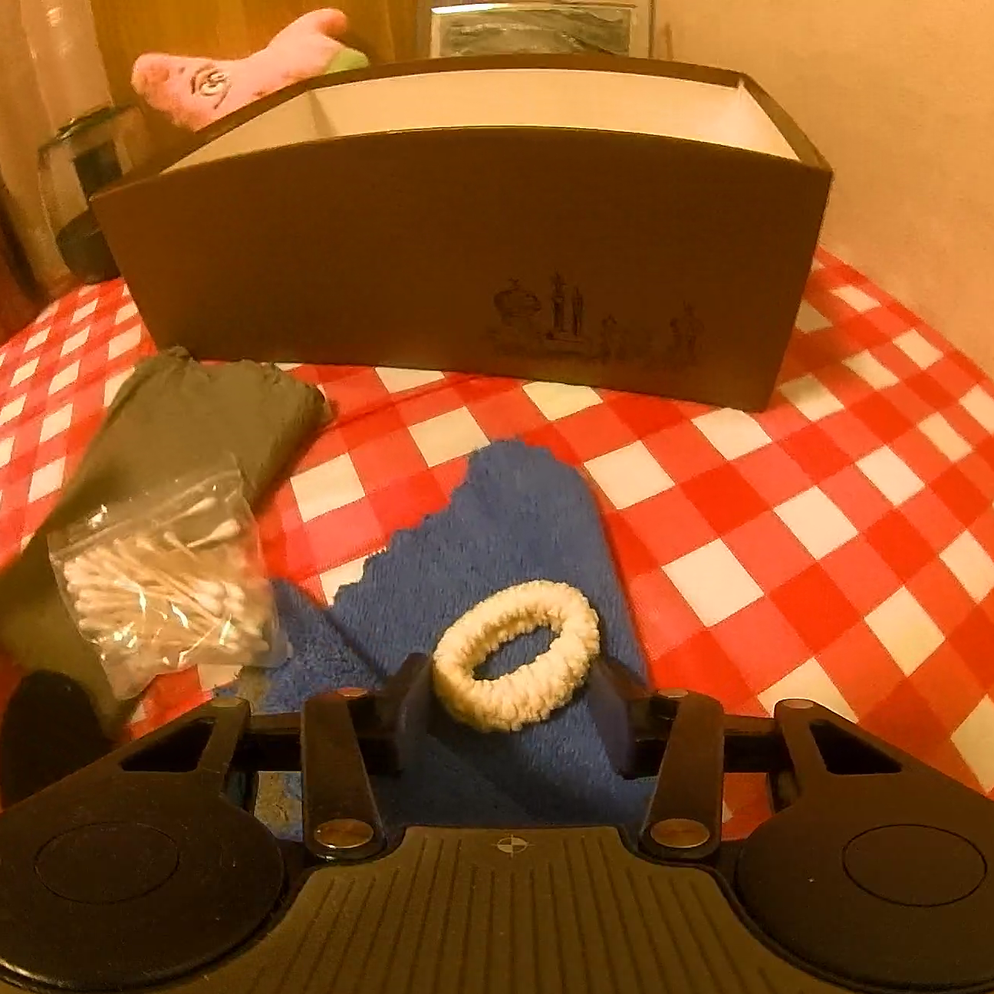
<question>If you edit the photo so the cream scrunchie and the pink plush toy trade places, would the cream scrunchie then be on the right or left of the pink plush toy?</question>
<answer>Left</answer>
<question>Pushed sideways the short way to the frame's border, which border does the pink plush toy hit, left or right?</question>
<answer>Left</answer>
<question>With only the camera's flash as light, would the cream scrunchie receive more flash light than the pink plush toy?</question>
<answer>Yes</answer>
